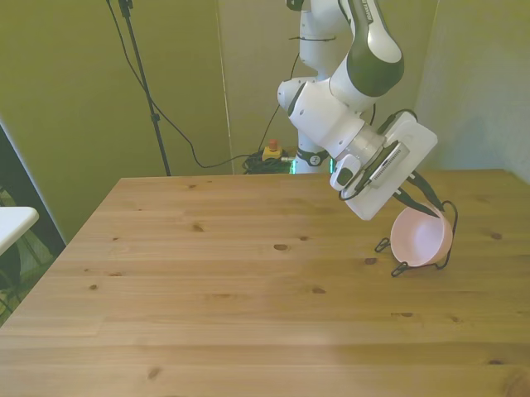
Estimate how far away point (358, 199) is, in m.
0.60
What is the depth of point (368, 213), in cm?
60.6
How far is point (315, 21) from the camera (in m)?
0.71
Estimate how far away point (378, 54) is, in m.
0.52
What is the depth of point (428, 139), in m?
0.57
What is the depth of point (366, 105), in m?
0.59
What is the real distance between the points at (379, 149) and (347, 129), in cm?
7.0
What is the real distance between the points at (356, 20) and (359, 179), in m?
0.27
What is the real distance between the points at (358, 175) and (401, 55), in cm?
20.7
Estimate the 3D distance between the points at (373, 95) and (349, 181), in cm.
15.2
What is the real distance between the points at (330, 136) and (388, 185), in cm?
14.2
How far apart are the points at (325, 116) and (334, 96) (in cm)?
6.8
